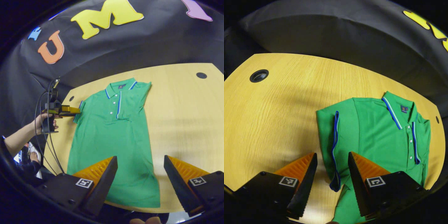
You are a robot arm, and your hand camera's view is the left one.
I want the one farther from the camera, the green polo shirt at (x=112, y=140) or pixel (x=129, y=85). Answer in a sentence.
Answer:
Comparing the green polo shirt at (x=112, y=140) with pixel (x=129, y=85), the object at greater depth is pixel (x=129, y=85).
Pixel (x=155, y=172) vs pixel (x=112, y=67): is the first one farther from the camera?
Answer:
No
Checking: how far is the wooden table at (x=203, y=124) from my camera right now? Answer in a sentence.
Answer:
The distance between the lens and the wooden table at (x=203, y=124) is 18.9 centimetres.
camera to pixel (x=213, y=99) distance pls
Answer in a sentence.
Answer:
From the viewpoint of this photo, pixel (x=213, y=99) is 20.1 centimetres away.
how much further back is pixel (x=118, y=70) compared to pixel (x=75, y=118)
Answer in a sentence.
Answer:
In this image, pixel (x=118, y=70) is behind pixel (x=75, y=118) by roughly 8.5 centimetres.
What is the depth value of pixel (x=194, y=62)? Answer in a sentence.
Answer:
The depth of pixel (x=194, y=62) is 34.8 centimetres.
